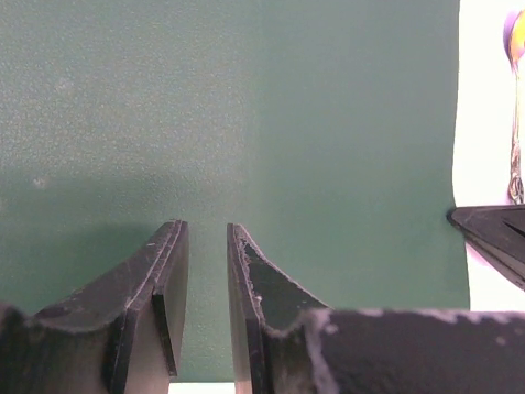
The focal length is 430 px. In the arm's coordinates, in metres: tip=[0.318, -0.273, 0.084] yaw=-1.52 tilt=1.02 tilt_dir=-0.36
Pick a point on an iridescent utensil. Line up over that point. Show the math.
Iridescent utensil: pixel (520, 26)
Spot straight below the gripper: (136, 216)
Error right in the picture ≈ 0.352 m
Error up in the picture ≈ 0.158 m
Picture right, in the arm's axes = (cos(yaw), sin(yaw)) = (cos(-1.52), sin(-1.52)) = (0.051, -0.999)
Picture up, in the arm's axes = (-sin(yaw), cos(yaw)) = (0.999, 0.051)
Move = error right · picture right + error up · picture up = 0.352 · (0.051, -0.999) + 0.158 · (0.999, 0.051) = (0.176, -0.344) m
Goal = tip + move = (0.318, -0.273) + (0.176, -0.344) = (0.494, -0.617) m
Length of the move = √(0.176² + (-0.344)²) = 0.386 m
Lined up already (within 0.02 m)? 0.386 ≥ 0.02, so no
